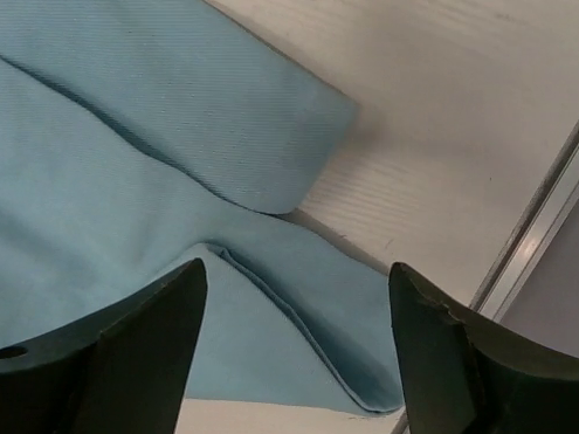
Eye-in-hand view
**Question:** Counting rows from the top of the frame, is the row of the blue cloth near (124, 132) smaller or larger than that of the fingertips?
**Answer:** The row number is smaller for the blue cloth near (124, 132).

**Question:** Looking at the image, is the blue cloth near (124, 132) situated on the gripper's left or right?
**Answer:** Confirmed: left.

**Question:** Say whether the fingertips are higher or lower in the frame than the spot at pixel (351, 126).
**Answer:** The fingertips are lower in the frame.

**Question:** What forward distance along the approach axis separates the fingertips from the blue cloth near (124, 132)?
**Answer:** About 0.096 metres, forward only.

